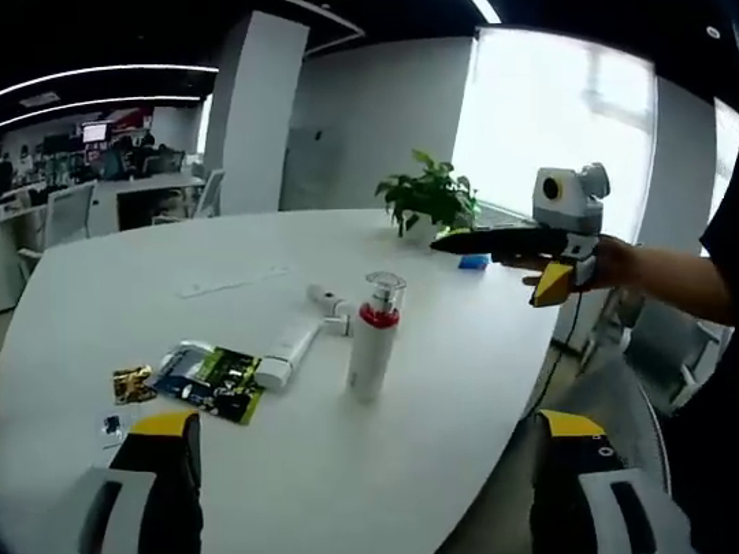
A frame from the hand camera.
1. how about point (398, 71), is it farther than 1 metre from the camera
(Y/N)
Y
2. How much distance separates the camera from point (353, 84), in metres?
2.936
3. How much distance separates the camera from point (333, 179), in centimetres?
336.2
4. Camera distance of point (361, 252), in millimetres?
920
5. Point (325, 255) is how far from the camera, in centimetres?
82.8
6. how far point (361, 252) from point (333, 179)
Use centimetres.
271.1
